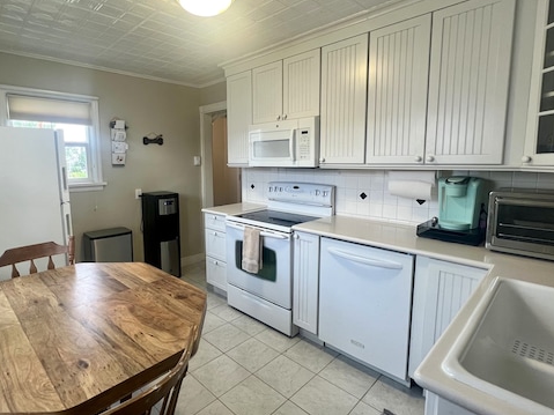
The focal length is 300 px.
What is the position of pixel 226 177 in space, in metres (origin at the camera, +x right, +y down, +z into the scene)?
(-0.93, -0.53, 5.16)

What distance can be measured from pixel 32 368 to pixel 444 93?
91.8 inches

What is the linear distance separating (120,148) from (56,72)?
92cm

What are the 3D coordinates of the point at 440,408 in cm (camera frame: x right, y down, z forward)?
(38, 48, 80)

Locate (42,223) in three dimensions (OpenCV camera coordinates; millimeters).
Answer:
(-1829, 125, 2144)

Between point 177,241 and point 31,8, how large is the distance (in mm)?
2499

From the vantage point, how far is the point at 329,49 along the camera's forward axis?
2.31 metres

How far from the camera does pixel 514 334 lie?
124 cm

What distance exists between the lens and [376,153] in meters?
2.21

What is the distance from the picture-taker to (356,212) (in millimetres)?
2617

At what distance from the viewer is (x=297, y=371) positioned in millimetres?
2101

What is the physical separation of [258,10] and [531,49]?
1527mm

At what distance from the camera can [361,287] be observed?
6.65ft

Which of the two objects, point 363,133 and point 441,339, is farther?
point 363,133

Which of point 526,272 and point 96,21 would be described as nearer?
point 526,272

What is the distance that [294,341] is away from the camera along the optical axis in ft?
7.99

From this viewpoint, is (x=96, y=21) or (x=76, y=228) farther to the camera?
(x=76, y=228)

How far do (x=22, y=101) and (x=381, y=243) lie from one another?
127 inches

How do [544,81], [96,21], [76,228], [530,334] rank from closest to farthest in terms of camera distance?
1. [530,334]
2. [544,81]
3. [96,21]
4. [76,228]

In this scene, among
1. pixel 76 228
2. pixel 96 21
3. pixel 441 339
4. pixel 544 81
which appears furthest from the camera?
pixel 76 228

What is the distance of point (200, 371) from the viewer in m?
2.04

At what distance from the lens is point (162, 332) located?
1.06 metres

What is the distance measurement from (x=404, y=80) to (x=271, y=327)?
2123mm
